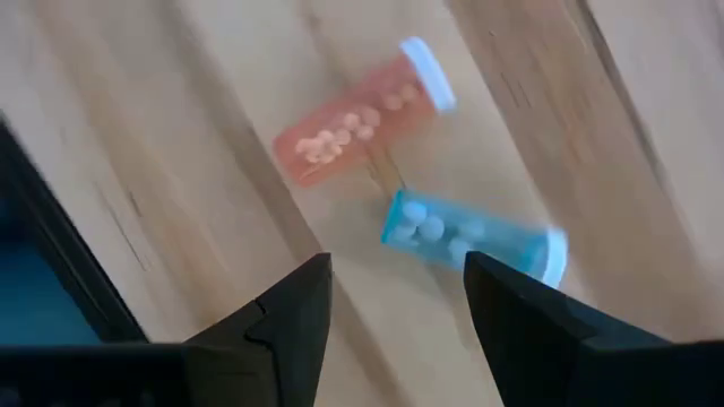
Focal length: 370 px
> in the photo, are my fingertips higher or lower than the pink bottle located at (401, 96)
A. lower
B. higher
A
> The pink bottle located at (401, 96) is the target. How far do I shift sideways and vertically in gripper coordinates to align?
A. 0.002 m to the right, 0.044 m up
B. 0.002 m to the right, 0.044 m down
A
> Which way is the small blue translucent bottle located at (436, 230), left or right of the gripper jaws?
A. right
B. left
A
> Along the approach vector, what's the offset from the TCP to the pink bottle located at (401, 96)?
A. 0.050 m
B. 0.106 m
A
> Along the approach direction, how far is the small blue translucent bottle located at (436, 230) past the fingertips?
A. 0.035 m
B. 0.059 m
A
